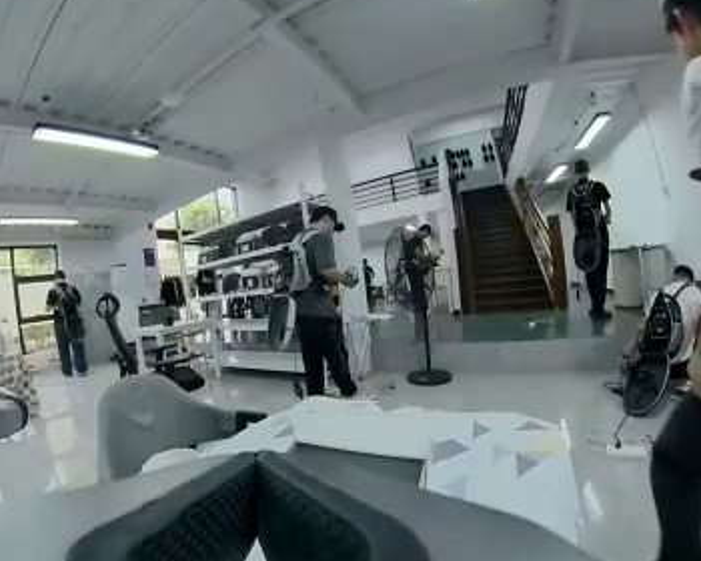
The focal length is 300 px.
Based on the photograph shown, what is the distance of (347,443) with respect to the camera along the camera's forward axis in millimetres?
513

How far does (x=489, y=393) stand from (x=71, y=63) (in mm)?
4171

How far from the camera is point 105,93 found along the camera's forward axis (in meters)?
1.812

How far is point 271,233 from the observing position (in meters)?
3.153

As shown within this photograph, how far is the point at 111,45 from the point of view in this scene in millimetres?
1408

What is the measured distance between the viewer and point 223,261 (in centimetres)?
333.3

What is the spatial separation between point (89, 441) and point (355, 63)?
4.052 metres

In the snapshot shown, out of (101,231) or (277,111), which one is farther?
(101,231)

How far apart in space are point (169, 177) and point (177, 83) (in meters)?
2.057

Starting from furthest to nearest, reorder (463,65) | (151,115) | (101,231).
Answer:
(101,231) > (463,65) > (151,115)

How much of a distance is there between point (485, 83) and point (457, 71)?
0.971ft

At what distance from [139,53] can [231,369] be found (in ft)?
11.827

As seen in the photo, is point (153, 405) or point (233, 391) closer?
point (153, 405)

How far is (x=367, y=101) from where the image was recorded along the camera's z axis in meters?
3.117

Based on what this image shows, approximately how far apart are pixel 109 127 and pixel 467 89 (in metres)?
3.547

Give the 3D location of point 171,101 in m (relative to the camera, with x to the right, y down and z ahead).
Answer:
(-1.317, -1.471, 1.934)

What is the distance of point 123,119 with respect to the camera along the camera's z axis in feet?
7.330

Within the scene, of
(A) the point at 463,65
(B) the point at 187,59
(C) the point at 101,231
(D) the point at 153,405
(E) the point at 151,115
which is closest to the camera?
(D) the point at 153,405

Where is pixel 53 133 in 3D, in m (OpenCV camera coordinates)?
(-2.207, -1.252, 1.515)

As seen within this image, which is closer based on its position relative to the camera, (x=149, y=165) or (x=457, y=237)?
(x=149, y=165)

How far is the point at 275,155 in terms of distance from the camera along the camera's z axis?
3.542 metres

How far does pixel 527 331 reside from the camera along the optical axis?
316.1 cm

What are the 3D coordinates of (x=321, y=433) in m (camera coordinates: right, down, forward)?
(-0.045, 0.297, 0.550)
